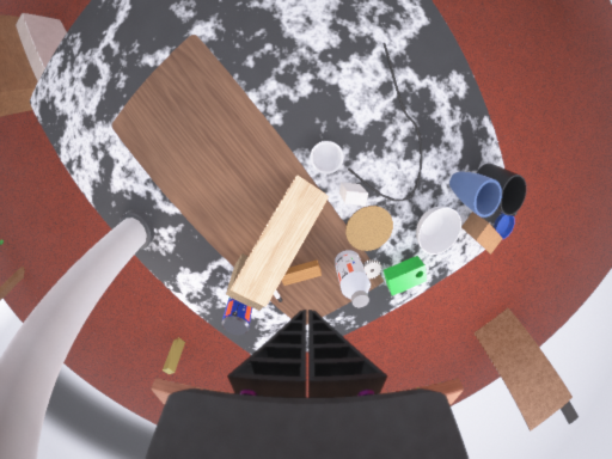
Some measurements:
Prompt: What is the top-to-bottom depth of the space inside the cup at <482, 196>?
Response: 4.0 inches

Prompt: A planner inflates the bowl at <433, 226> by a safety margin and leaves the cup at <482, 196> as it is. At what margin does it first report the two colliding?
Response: 0.9 inches

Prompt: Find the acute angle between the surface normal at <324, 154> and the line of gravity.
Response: 0°

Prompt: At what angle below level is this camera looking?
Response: 63°

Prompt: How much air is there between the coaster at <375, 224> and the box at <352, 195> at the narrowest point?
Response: 1.1 inches

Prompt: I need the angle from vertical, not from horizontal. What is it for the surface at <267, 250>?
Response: 64°

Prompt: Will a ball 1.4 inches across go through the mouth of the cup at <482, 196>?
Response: Yes

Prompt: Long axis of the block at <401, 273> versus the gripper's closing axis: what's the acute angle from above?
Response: 22°

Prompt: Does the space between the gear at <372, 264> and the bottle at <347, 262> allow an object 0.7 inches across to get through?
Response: No

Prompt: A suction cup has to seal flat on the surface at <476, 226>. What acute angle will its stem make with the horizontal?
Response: 1°

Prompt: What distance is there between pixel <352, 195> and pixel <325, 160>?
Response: 3.2 inches

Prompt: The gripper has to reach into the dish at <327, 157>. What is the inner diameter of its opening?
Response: 2.0 inches

